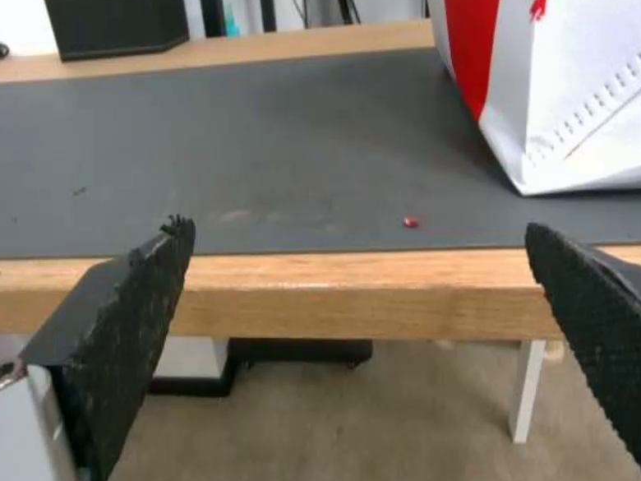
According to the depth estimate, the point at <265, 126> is 350 millimetres from the camera.
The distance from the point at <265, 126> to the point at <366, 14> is 2700 millimetres.
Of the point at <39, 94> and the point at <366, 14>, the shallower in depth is the point at <39, 94>.
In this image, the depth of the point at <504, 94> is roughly 221 millimetres.
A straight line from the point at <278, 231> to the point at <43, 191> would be 192 millimetres long.
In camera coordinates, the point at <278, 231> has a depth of 223 millimetres.
